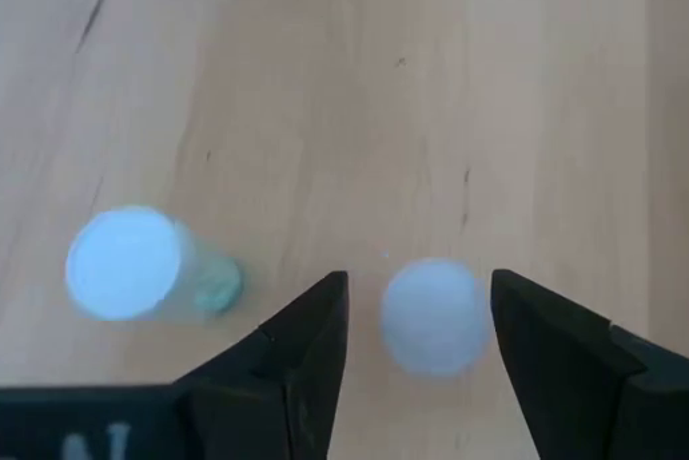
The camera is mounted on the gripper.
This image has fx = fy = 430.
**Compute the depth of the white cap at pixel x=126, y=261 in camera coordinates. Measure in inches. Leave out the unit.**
4.0

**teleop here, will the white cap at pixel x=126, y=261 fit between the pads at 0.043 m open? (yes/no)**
yes

